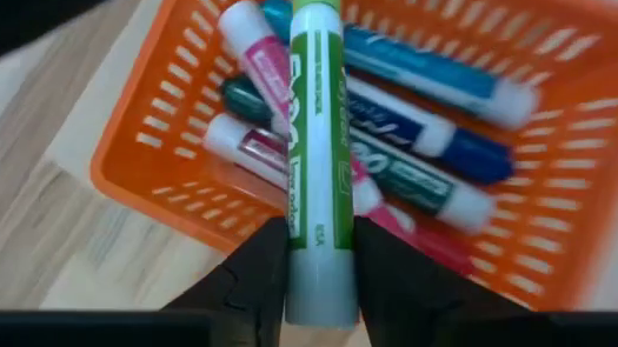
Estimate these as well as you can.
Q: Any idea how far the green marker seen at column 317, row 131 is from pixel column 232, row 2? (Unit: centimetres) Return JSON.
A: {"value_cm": 8.4}
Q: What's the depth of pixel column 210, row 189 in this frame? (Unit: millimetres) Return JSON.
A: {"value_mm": 159}
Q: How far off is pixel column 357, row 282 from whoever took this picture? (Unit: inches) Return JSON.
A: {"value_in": 3.6}
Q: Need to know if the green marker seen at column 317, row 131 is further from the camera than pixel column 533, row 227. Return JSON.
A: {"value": false}
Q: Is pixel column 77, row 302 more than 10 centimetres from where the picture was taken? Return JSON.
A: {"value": true}
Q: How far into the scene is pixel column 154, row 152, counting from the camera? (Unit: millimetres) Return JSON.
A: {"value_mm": 143}
